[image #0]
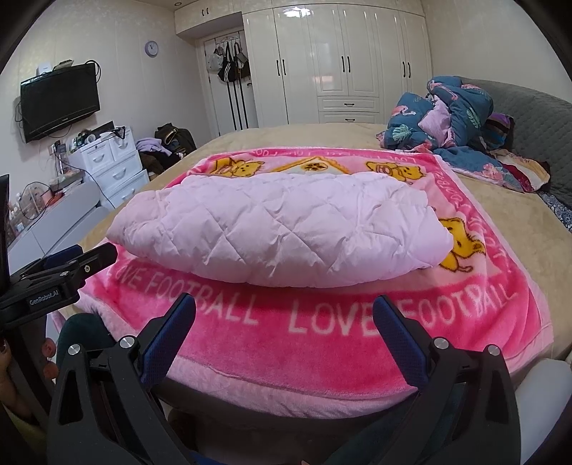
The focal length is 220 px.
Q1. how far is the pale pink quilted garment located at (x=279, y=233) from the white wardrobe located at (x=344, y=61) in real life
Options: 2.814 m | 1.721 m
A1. 2.814 m

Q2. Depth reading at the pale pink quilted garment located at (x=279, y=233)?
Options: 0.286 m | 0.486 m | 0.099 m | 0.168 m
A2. 0.286 m

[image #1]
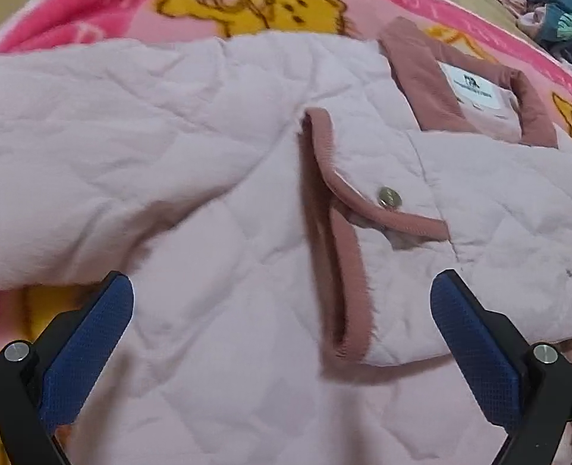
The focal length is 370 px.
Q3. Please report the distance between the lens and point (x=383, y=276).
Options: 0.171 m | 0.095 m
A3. 0.171 m

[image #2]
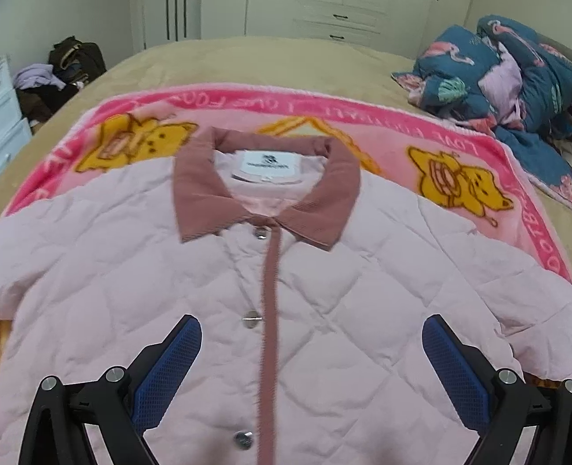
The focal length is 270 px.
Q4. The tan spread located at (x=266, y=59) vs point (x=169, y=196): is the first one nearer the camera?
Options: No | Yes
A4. No

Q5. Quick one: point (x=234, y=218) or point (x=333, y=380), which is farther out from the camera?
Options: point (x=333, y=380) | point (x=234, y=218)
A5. point (x=234, y=218)

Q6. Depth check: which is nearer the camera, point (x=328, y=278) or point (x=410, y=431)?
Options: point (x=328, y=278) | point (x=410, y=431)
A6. point (x=410, y=431)

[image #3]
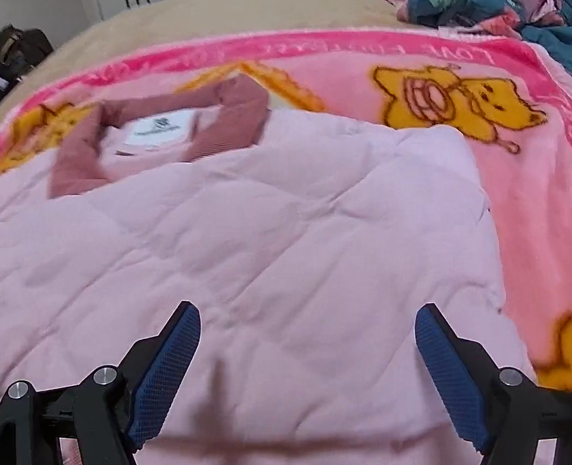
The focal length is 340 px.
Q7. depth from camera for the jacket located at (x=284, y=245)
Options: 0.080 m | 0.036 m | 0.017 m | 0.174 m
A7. 0.174 m

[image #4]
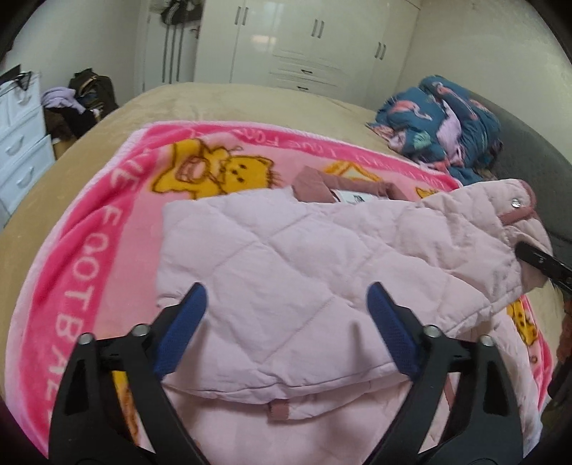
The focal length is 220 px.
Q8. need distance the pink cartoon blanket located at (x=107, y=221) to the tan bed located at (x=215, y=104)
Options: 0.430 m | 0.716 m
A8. 0.716 m

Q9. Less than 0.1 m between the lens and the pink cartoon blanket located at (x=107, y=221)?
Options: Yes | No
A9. No

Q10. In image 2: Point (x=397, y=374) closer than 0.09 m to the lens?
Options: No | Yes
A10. No

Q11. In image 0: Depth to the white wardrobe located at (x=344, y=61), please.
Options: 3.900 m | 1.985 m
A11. 1.985 m

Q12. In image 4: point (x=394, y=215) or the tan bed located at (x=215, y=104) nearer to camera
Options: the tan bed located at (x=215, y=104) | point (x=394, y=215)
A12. point (x=394, y=215)

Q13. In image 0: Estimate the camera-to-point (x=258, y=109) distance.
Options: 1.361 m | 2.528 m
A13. 2.528 m

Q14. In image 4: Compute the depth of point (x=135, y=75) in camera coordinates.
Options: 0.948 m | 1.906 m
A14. 1.906 m

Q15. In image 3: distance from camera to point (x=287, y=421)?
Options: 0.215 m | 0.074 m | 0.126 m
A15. 0.126 m

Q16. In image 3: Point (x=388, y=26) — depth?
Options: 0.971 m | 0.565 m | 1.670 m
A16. 0.565 m

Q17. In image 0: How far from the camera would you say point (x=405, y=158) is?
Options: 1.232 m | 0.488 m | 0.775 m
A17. 0.775 m

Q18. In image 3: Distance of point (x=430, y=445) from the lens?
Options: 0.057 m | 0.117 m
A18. 0.117 m

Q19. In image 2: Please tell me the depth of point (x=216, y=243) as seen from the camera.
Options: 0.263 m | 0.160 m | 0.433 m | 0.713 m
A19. 0.263 m

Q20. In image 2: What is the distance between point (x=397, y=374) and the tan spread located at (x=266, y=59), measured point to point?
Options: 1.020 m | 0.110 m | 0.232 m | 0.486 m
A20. 1.020 m

